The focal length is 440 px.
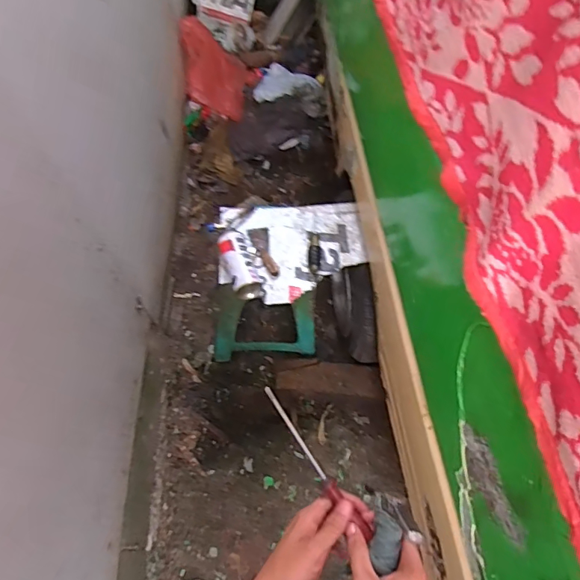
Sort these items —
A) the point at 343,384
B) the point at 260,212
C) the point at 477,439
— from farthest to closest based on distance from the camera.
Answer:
the point at 343,384, the point at 260,212, the point at 477,439

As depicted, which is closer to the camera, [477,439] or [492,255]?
[492,255]

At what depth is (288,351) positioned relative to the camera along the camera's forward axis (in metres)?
1.429

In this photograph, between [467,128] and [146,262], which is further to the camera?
[146,262]

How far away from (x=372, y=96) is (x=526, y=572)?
1.420 metres

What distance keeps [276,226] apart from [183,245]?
2.036 ft

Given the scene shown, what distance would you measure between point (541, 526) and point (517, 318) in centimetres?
21.8

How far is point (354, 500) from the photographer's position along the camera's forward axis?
1.626 feet

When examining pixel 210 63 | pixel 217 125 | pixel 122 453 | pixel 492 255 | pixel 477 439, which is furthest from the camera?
pixel 217 125

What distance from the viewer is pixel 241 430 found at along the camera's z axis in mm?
1373

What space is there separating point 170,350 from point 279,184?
0.776 meters

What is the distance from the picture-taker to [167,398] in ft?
4.592

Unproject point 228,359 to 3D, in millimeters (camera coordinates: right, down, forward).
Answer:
(-202, 227, 1460)

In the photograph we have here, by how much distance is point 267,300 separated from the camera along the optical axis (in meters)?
1.074

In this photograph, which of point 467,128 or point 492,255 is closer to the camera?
point 492,255

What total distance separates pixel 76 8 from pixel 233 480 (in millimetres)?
1228

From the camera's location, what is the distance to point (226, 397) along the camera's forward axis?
142.8 centimetres

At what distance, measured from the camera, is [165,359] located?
1.426 metres

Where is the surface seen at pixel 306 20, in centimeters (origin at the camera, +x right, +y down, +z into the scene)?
(6.9, -110.9, 183.0)

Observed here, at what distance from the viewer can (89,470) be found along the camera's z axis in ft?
2.844

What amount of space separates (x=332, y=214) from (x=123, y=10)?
2.521ft

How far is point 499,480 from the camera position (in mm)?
548

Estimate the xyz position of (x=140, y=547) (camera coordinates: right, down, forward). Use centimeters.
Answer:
(-37.7, 64.8, 111.9)
